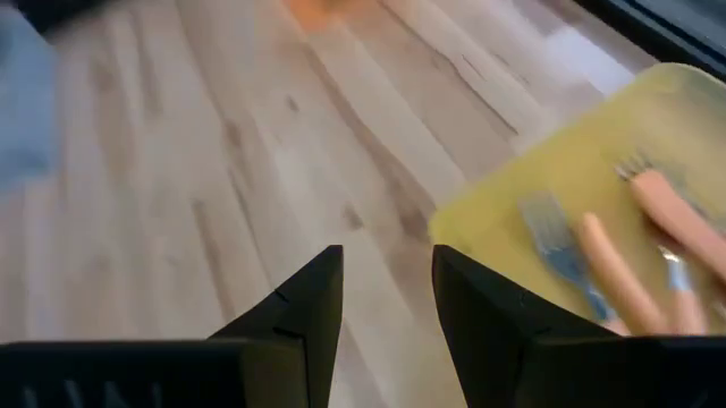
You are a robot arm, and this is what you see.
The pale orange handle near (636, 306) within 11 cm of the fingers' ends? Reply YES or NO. NO.
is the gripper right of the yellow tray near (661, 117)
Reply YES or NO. NO.
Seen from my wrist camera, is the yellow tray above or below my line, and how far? Up by 2.4 cm.
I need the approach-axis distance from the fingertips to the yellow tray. 14.9 cm.
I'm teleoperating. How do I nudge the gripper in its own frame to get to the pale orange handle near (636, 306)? Right by 14.9 cm, down by 7.6 cm, forward by 8.3 cm.
